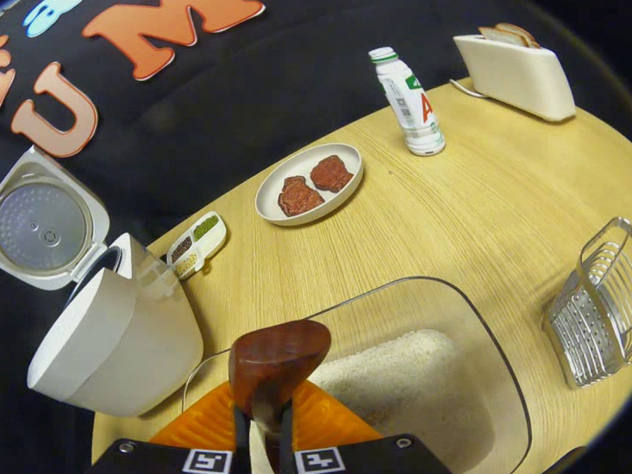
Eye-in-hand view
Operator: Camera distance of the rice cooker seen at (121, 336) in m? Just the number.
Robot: 0.196
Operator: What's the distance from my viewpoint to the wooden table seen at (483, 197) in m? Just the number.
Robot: 0.298
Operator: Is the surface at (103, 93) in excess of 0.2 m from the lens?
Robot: yes
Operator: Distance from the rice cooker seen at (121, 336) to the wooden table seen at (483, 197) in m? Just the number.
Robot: 0.435
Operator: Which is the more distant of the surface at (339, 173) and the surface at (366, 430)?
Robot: surface at (339, 173)
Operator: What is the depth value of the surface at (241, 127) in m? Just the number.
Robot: 0.618
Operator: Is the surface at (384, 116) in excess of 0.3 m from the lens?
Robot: yes
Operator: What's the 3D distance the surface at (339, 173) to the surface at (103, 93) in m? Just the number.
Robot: 0.608
